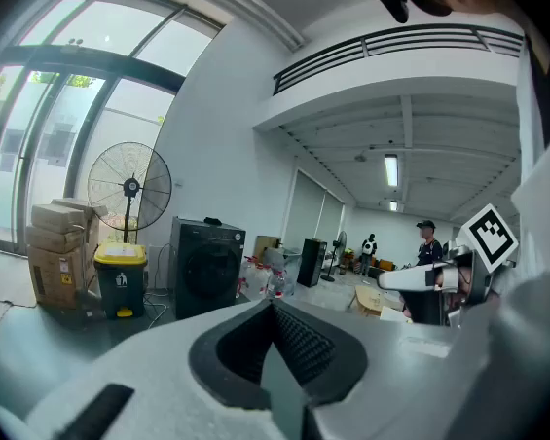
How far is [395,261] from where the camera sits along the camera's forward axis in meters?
4.663

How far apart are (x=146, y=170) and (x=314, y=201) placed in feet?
12.241

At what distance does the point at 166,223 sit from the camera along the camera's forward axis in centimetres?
147.5

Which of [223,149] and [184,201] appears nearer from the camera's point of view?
[184,201]

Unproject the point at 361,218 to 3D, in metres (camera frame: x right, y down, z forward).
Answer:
(3.701, -0.095, 5.844)

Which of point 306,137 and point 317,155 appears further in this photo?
point 317,155

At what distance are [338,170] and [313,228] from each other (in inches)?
67.30

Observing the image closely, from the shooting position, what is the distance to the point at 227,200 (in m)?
2.020

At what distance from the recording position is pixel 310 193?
3.771 meters

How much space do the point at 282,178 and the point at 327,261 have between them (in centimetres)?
331.5

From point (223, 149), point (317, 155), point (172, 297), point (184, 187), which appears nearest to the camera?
point (172, 297)

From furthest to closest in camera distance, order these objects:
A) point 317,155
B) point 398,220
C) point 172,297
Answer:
point 398,220 > point 317,155 > point 172,297

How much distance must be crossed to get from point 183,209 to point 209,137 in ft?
3.276

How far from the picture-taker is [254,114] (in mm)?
2110

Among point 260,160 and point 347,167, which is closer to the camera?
point 260,160

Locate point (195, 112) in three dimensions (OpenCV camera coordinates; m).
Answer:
(-0.982, -1.381, 1.491)

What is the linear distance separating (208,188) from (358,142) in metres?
2.516

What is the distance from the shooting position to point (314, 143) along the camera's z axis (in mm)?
2678

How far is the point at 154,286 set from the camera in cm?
124.6

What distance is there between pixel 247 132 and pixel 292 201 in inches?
67.59

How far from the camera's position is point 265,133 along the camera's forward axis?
232.0 centimetres

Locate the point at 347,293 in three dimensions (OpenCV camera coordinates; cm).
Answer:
(174.3, 173.2, 309.8)

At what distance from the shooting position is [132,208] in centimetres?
106.3
